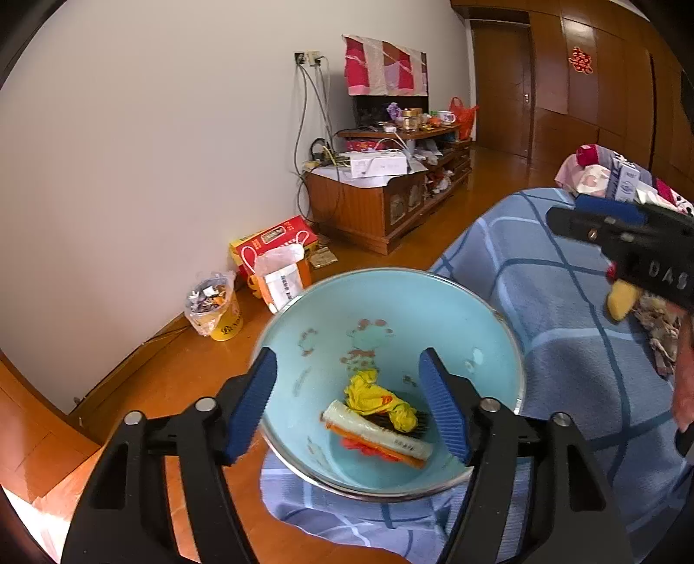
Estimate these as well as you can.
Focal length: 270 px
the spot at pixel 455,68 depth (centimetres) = 228.4
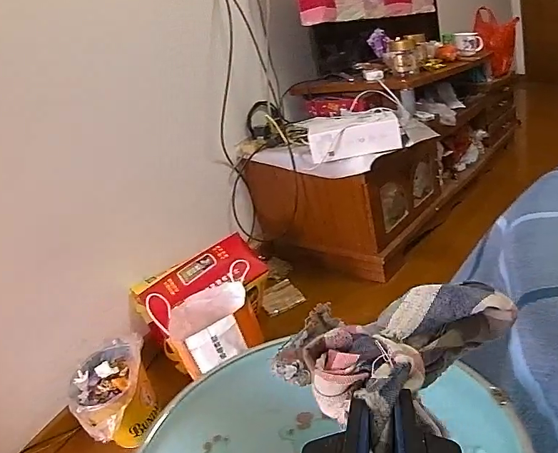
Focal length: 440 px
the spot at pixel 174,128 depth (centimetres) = 129.3
